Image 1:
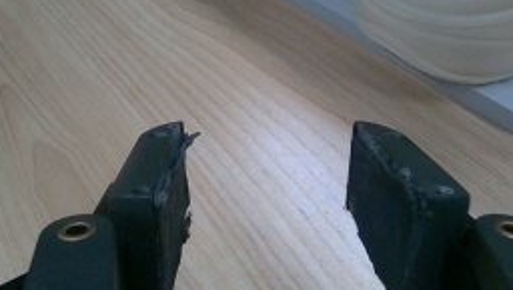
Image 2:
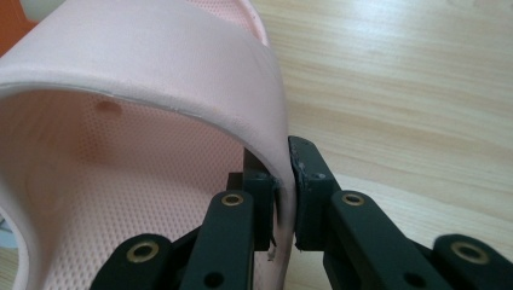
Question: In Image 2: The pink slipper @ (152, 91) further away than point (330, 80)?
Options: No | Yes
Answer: No

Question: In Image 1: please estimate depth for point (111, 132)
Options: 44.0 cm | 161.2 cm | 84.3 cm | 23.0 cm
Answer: 23.0 cm

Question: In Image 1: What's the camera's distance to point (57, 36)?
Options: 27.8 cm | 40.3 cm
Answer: 27.8 cm

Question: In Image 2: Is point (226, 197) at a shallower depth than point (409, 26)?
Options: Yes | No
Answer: Yes

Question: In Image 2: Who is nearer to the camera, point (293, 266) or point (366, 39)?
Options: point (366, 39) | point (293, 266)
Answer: point (293, 266)

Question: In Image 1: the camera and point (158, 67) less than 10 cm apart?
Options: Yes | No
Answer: No

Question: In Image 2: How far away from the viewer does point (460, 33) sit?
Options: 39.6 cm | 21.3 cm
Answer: 21.3 cm

